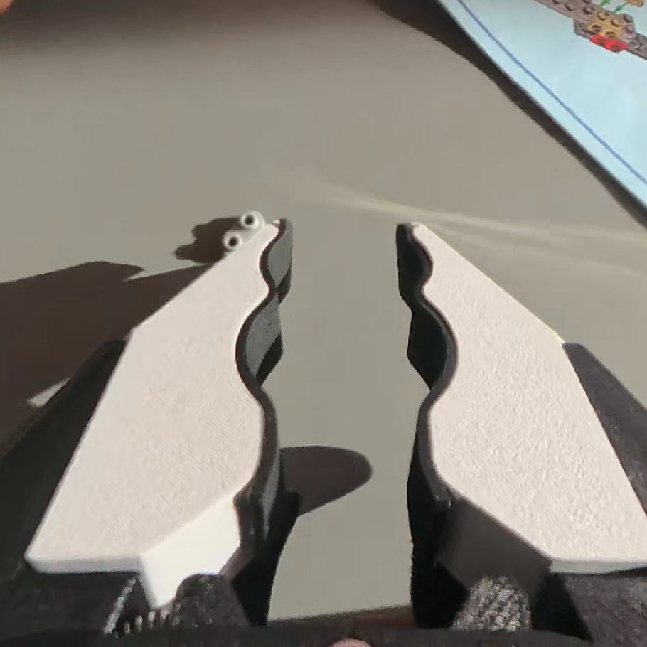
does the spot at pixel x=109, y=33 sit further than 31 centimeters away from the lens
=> no
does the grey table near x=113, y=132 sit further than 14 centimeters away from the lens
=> yes
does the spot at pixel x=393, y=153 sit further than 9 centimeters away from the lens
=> yes
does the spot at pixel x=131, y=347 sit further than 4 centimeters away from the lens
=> yes
